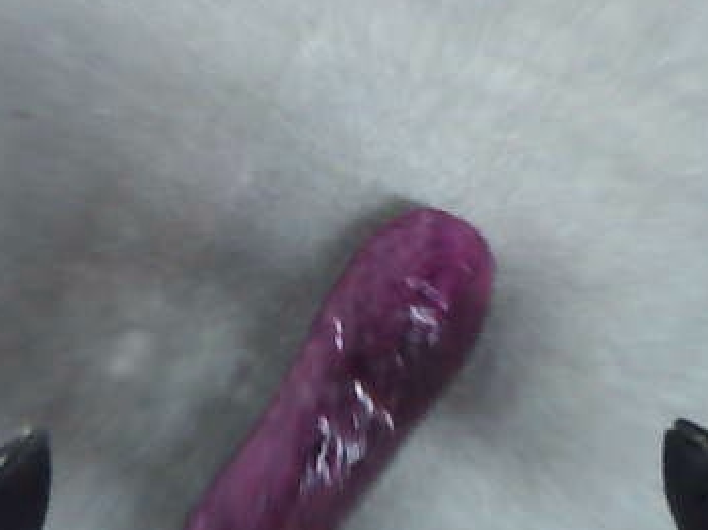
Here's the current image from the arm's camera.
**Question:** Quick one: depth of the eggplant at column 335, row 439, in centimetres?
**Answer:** 24.1 cm.

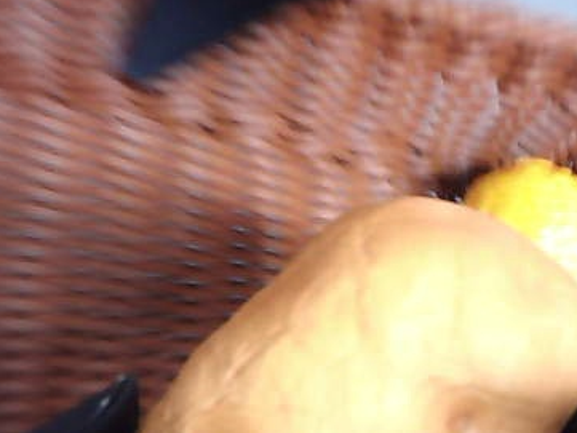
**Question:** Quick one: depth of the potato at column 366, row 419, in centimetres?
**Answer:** 9.6 cm.

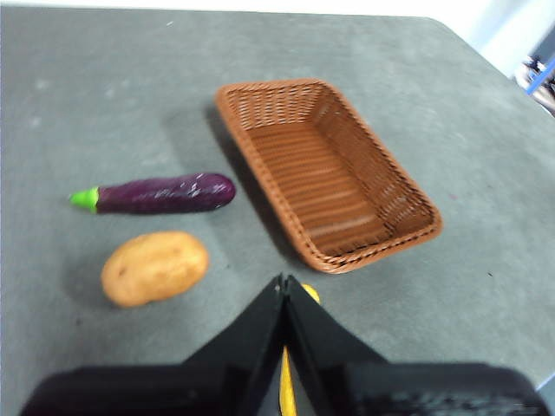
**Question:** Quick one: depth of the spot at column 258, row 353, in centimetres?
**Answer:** 8.3 cm.

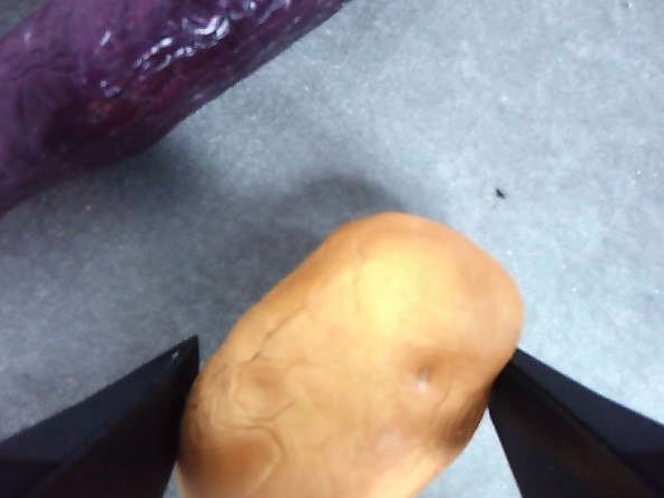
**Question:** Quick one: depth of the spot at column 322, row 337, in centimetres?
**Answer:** 10.0 cm.

